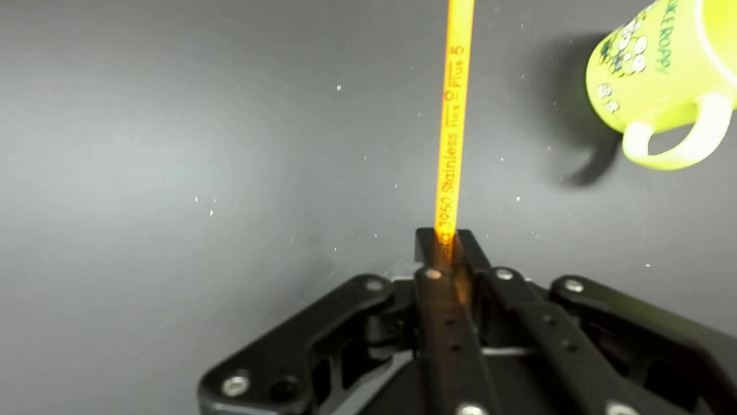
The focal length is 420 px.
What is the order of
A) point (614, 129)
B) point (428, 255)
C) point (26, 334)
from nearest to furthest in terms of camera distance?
1. point (428, 255)
2. point (26, 334)
3. point (614, 129)

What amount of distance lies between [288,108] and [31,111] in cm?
16.1

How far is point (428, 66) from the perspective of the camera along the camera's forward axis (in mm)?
308

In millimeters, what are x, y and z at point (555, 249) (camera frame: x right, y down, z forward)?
(136, 29, 309)

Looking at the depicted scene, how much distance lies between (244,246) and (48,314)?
12.4cm

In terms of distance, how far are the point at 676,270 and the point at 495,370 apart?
311mm

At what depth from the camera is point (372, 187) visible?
29.5cm

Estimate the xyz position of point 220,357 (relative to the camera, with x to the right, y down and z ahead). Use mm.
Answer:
(-97, 96, 273)

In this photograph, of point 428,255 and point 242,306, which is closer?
point 428,255

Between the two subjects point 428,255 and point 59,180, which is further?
point 59,180

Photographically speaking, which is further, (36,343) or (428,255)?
(36,343)

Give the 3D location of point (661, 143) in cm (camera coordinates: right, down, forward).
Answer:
(22.4, -5.1, 32.6)

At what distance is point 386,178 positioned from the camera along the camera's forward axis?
297 mm

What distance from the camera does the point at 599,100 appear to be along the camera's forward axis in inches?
12.23

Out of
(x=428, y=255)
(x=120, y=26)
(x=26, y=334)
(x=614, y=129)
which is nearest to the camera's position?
(x=428, y=255)

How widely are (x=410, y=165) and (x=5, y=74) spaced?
268 mm

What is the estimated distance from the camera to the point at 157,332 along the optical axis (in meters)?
0.27

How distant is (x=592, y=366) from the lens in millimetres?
81

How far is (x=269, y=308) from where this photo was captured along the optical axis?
0.28m

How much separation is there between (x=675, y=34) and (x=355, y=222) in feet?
0.70

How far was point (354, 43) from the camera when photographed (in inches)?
11.90

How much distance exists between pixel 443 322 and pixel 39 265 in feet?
0.91

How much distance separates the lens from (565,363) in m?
0.08
